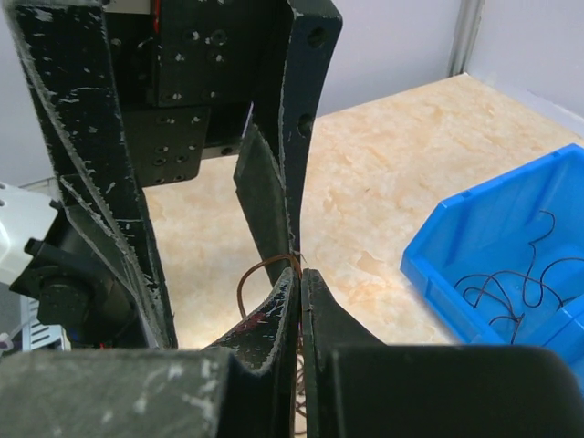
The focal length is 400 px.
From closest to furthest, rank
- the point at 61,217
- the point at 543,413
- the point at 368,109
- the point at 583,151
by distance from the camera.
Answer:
the point at 543,413 < the point at 61,217 < the point at 583,151 < the point at 368,109

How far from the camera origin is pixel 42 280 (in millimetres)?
322

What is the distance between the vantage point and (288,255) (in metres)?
0.164

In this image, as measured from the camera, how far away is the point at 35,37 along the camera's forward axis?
3.95 inches

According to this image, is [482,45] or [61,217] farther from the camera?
[482,45]

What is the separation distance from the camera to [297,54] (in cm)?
13.9

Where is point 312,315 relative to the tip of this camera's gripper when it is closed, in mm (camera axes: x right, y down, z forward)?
(1, 2, -53)

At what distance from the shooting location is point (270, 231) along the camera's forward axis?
171 mm

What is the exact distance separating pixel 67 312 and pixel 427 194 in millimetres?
454

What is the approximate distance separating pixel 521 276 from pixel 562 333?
0.542 ft

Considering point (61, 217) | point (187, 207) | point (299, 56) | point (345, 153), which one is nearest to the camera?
point (299, 56)

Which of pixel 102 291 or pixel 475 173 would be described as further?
pixel 475 173

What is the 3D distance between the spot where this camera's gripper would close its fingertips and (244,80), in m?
0.081

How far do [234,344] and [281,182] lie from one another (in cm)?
8.9

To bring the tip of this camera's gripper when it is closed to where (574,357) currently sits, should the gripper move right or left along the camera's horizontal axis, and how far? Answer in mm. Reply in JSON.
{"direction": "right", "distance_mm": 252}

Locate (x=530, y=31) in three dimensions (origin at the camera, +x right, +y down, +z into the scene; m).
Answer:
(0.431, -0.339, 0.684)

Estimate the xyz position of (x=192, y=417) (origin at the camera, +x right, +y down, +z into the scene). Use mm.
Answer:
(-8, 15, 30)

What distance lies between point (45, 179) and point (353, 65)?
1.836 ft

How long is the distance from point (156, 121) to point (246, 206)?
0.054 meters

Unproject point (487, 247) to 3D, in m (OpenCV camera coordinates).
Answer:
(0.243, 0.036, 0.475)

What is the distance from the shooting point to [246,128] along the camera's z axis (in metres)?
0.192

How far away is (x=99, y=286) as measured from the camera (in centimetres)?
34.8

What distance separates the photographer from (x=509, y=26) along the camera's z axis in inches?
28.18

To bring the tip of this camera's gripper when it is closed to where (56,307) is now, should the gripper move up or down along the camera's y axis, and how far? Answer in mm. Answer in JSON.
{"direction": "down", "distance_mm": 53}

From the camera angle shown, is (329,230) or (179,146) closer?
(179,146)

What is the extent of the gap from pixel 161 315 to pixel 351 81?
70.5 cm

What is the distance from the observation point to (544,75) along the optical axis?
69.0cm
